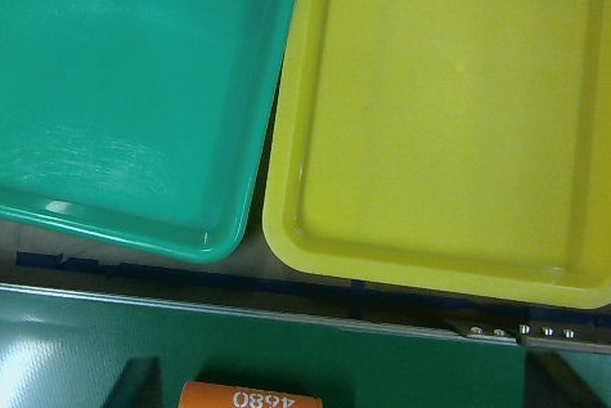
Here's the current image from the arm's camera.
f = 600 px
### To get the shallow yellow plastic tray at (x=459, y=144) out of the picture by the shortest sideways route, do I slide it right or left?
Right

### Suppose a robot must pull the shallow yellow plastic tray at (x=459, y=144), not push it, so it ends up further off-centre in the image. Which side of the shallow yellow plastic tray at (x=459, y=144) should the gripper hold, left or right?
Right

